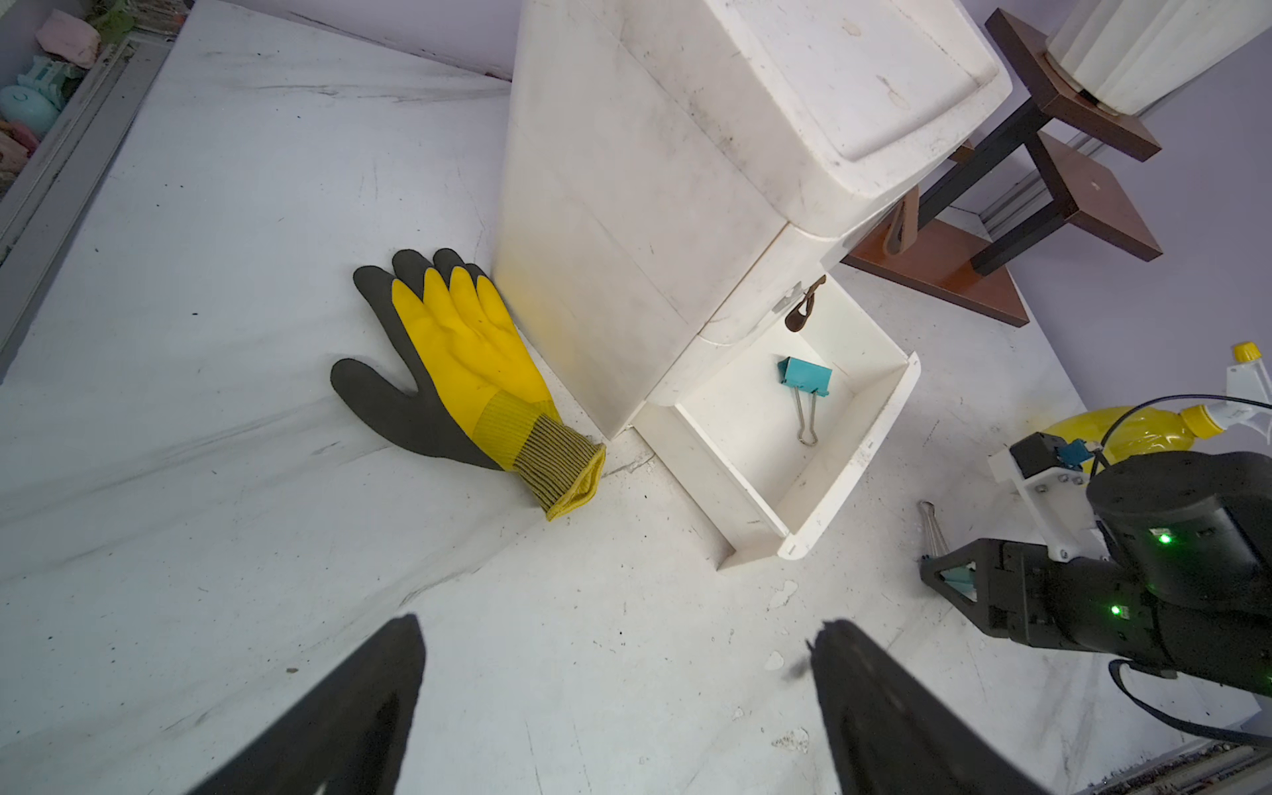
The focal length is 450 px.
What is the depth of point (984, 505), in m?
0.490
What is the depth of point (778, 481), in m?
0.408
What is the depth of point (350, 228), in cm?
37.4
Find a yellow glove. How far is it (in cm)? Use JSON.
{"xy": [492, 390], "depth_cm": 32.0}
